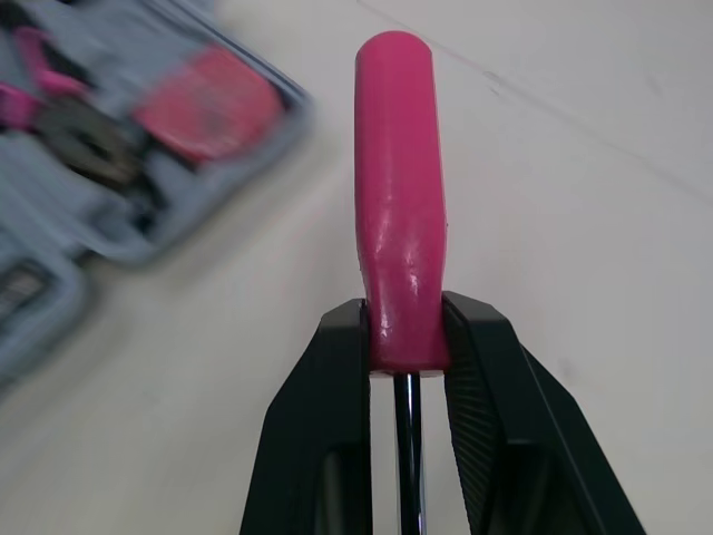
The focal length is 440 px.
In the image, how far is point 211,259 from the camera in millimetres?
186

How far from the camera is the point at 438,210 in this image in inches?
3.91

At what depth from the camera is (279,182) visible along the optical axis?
20.7 cm

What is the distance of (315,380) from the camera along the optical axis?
2.65 inches

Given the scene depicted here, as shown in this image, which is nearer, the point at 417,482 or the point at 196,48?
the point at 417,482

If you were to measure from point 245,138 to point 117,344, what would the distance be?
0.341 ft

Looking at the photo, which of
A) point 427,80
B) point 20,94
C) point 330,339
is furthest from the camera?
point 20,94

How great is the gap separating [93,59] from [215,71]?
0.066m

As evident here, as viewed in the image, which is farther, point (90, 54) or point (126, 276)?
point (90, 54)

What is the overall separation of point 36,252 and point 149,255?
0.040m

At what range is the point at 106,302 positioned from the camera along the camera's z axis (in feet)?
0.566

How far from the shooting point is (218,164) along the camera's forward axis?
19.6 cm

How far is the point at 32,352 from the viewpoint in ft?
0.520

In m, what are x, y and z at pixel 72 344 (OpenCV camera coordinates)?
(-0.107, 0.028, 0.164)

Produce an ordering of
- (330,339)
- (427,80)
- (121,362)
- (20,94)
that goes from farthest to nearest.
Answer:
(20,94) → (121,362) → (427,80) → (330,339)

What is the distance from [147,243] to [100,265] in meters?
0.021

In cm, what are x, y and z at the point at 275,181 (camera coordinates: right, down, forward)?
(-3.8, -4.2, 20.7)

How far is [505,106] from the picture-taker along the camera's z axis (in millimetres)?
257

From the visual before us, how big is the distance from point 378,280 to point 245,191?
0.129 meters

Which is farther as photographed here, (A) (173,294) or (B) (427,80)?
(A) (173,294)

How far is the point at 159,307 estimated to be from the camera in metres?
0.174

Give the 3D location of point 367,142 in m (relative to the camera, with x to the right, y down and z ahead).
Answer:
(0.003, -0.031, 0.106)

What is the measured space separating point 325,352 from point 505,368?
0.029 m
